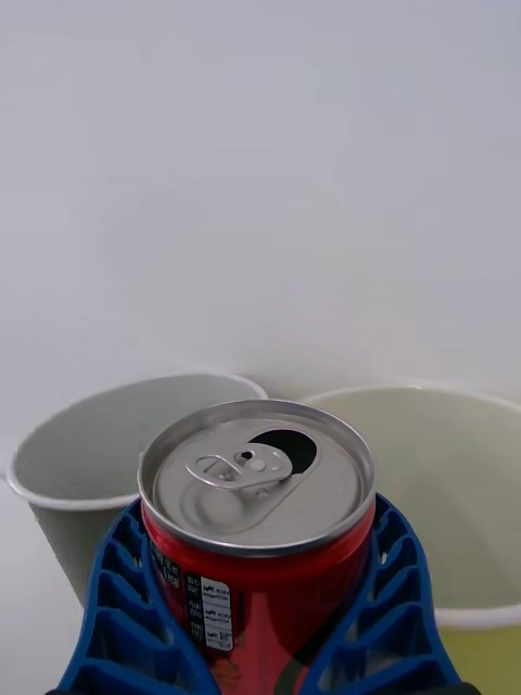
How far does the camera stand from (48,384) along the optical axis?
21.89 inches

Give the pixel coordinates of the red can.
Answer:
(259, 521)

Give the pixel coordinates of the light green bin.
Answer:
[457,478]

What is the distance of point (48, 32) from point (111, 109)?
0.296ft

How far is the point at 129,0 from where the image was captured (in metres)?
0.35

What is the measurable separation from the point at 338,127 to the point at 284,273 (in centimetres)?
12.0

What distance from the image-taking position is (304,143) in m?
0.33

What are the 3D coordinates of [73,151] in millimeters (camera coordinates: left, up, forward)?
(185, 197, 421)

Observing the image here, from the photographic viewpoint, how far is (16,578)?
481 millimetres

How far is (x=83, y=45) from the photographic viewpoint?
378mm

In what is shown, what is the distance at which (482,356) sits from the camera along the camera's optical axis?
0.33 meters

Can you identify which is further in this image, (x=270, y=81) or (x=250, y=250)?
(x=250, y=250)

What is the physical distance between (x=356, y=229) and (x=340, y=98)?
0.10 m

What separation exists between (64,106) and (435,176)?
35.0 cm

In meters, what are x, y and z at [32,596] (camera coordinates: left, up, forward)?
(0.246, -0.269, 0.456)

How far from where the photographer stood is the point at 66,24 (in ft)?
1.24

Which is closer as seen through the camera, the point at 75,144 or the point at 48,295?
the point at 75,144

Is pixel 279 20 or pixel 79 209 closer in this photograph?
pixel 279 20

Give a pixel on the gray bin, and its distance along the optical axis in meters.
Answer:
(103, 467), 0.394 meters

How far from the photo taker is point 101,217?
43.4cm
